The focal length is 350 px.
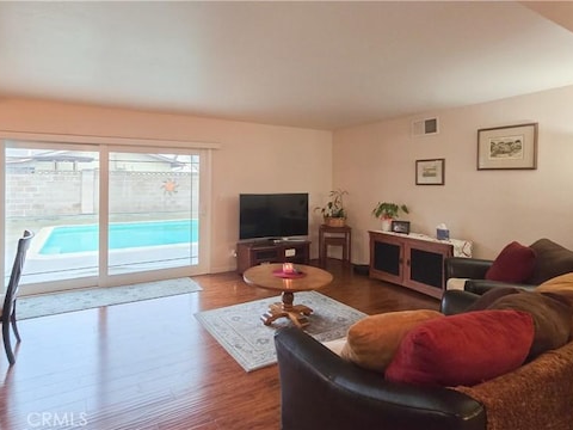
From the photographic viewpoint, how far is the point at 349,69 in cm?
294

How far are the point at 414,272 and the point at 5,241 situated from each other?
4805mm

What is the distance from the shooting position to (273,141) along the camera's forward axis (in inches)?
220

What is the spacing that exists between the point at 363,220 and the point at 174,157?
3.09 meters

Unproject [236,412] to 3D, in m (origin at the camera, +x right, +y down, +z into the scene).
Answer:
(-0.30, 1.17, 2.02)

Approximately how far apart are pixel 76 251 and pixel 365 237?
418 cm

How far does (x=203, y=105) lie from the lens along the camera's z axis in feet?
13.5

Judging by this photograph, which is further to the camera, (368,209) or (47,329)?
(368,209)

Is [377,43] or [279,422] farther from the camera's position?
[377,43]

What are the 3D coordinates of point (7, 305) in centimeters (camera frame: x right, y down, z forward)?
(-203, 66, 233)

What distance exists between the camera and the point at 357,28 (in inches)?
84.6

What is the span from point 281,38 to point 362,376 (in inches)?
79.4

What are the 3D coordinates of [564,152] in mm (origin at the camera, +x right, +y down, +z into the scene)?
(2643, -601, 3594)

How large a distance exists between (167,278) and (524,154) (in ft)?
14.6

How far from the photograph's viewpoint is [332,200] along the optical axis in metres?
6.24

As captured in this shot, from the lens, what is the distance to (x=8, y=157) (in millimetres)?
3653

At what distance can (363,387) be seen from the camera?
120 cm

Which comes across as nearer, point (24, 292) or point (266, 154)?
point (24, 292)

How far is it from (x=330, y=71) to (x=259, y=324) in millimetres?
2333

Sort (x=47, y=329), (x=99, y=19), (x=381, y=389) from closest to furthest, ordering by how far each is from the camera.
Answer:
1. (x=381, y=389)
2. (x=99, y=19)
3. (x=47, y=329)

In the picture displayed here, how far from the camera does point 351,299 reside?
411cm

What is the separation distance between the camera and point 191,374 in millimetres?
2382

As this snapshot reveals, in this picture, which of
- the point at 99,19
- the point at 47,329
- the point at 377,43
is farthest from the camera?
the point at 47,329
